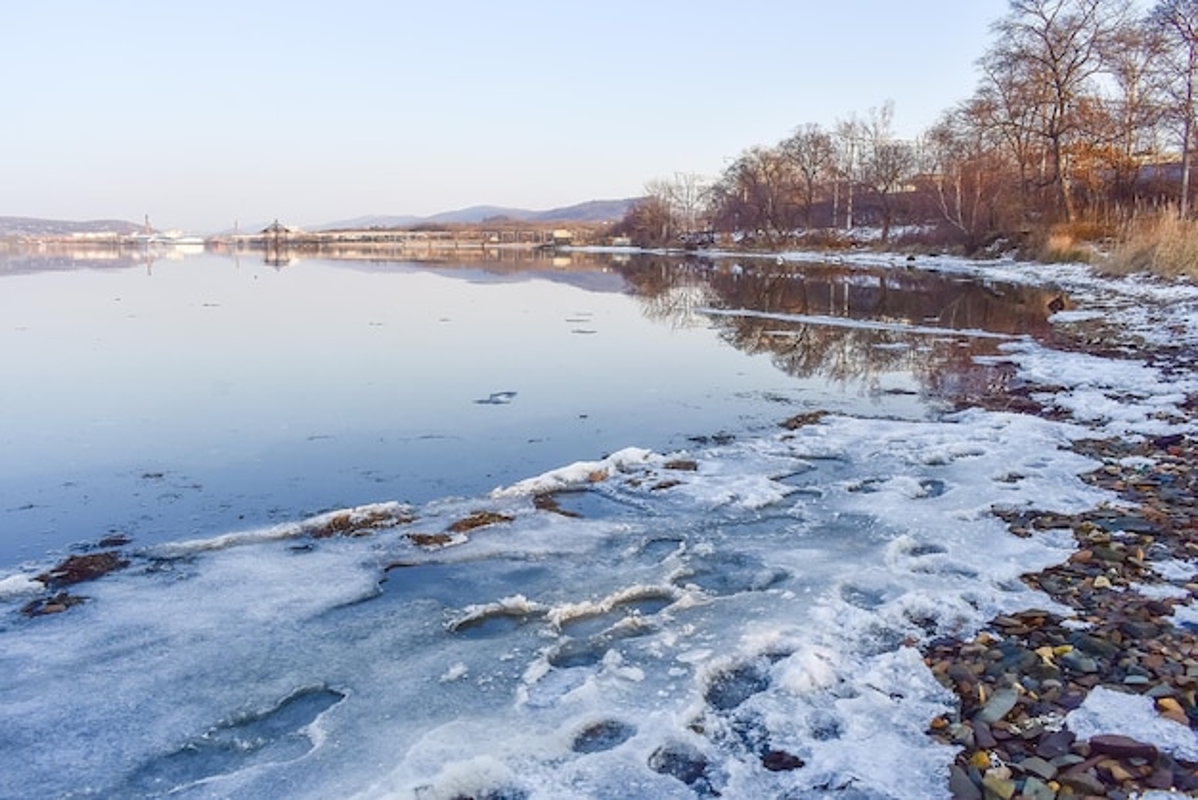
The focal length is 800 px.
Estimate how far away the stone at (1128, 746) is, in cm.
276.7
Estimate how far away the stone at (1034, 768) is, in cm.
273.0
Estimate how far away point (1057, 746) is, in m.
2.867
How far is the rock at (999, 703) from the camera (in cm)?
314.8
